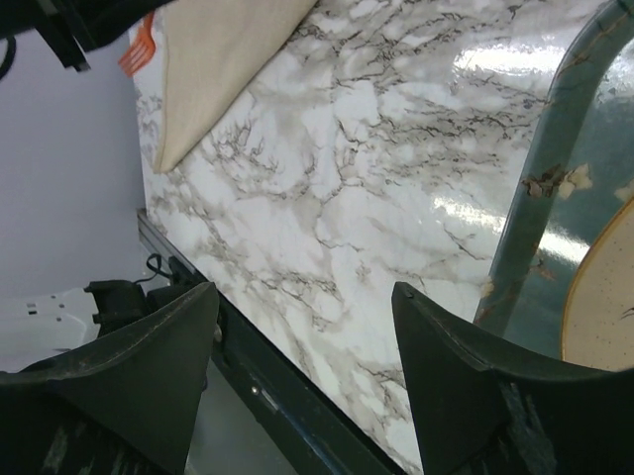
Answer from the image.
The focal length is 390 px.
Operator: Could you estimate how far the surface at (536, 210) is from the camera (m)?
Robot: About 0.176 m.
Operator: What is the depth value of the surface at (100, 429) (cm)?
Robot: Approximately 6.9 cm.
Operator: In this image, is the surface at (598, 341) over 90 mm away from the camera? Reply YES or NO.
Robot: YES
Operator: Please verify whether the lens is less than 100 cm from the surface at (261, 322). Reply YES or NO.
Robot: YES
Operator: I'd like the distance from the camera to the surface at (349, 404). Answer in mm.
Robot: Roughly 338 mm.
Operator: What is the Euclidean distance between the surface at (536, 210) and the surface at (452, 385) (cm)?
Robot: The distance is about 12.4 cm.
